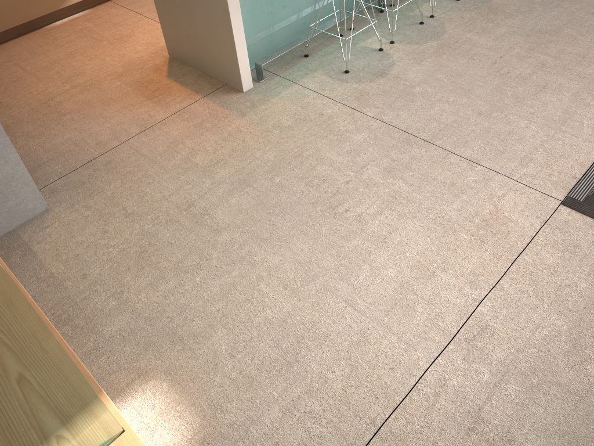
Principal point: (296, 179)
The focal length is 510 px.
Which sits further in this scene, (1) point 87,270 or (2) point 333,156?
(2) point 333,156

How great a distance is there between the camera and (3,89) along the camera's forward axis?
3.43 meters

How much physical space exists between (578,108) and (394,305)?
164 cm

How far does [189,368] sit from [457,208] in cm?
131

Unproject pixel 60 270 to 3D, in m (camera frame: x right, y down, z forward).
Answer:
(-1.02, 0.39, 2.21)

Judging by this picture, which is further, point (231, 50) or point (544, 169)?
point (231, 50)

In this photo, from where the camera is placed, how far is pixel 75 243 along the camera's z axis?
91.4 inches

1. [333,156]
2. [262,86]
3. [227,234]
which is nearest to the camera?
[227,234]

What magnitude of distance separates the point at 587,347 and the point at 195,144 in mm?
2018

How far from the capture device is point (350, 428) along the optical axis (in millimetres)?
1623

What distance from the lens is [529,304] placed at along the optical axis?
1.90 metres

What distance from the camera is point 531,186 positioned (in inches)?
92.4

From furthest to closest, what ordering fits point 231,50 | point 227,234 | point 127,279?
point 231,50, point 227,234, point 127,279

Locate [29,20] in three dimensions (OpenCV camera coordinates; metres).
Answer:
(-2.09, -1.25, 4.01)

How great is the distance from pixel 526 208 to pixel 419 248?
1.76ft

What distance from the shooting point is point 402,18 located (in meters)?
3.72

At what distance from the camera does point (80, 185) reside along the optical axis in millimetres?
2622

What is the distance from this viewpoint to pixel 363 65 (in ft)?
10.8

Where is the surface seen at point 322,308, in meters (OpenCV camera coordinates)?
(0.10, 0.49, 1.96)

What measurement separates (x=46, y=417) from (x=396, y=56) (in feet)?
9.18

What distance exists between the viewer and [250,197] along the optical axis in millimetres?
2452

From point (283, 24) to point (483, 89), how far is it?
1339 mm

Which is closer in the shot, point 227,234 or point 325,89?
point 227,234
